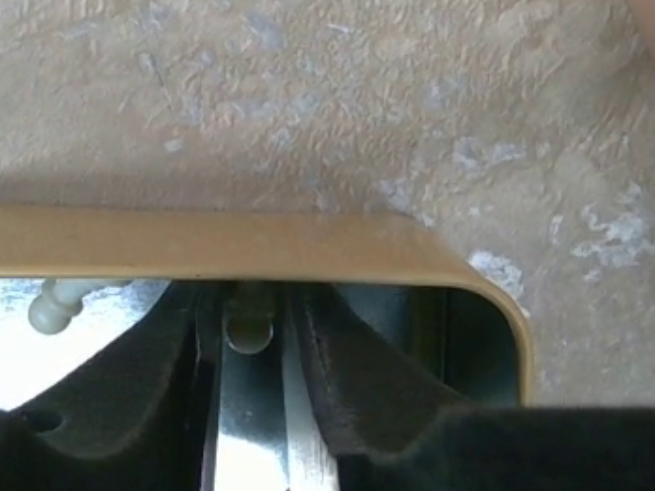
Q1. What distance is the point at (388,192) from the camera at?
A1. Approximately 16 cm.

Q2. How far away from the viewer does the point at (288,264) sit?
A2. Approximately 11 cm.

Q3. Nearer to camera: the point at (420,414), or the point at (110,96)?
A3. The point at (420,414).

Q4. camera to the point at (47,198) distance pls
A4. Approximately 15 cm.

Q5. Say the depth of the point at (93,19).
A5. Approximately 15 cm.

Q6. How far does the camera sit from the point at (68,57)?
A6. Approximately 15 cm.

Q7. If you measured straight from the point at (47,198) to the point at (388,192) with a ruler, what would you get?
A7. Approximately 7 cm.

